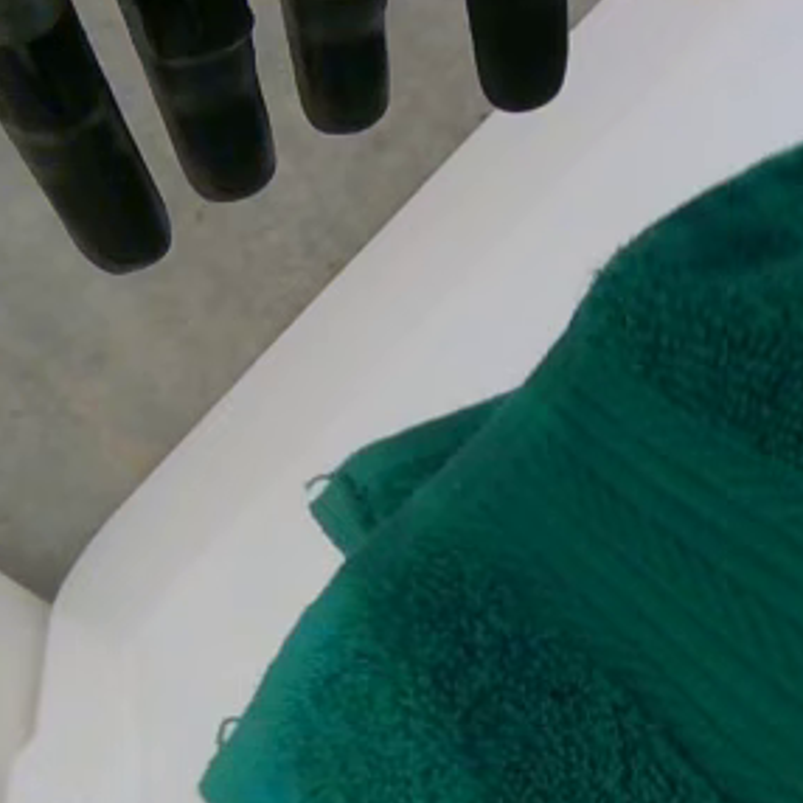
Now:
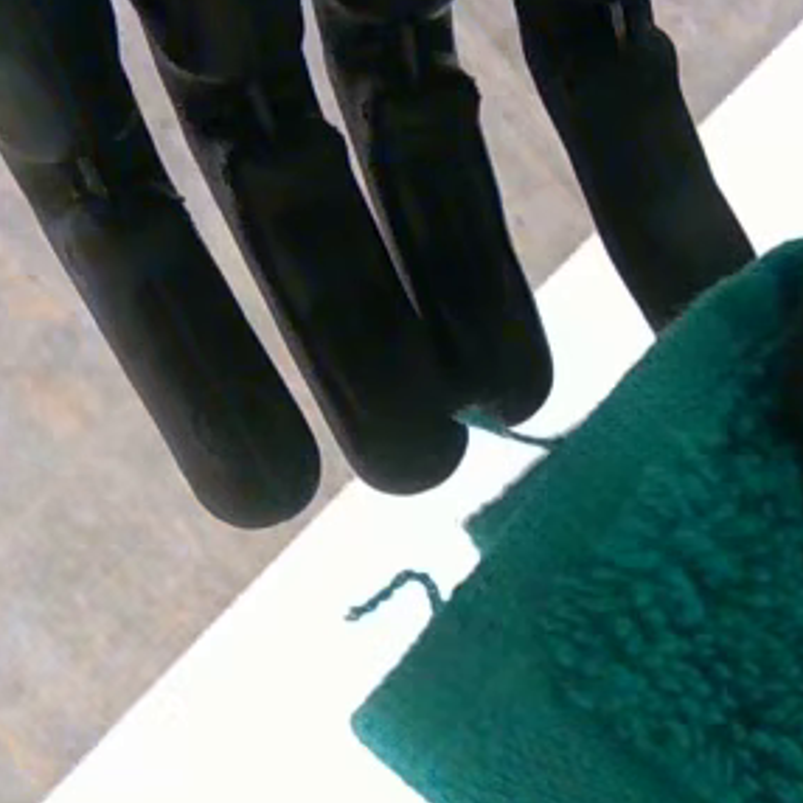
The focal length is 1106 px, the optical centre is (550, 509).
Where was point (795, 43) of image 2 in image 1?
out of view
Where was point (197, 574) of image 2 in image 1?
[305, 227]
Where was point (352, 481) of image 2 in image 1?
[485, 118]
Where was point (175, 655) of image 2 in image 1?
[279, 325]
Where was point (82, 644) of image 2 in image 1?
[174, 306]
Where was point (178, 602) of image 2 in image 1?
[282, 260]
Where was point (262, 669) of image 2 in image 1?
[420, 298]
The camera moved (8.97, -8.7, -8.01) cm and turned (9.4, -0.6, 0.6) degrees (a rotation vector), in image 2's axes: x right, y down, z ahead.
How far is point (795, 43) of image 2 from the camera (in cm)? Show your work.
Match in image 1: out of view, so can't triangulate
Estimated depth ~ 66.2 cm
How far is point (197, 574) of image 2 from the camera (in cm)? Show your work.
Match in image 1: (305, 227)
Lens distortion: small
Corrected for the turn = (305, 227) rotated by (-9.4, 0.6, -0.6) degrees = (322, 417)
Shift in y = 417 - 574 = -157 px
Pixels from centre = 417 - 509 = -92 px
Depth = (focal length * move down - pixels from centre * move ahead) / shift = (1106 * (-8.7) - (-92) * (-8.01)) / (-157) = (-9622.2 - 736.92) / (-157) = -10359.12 / (-157) = 66.0 cm
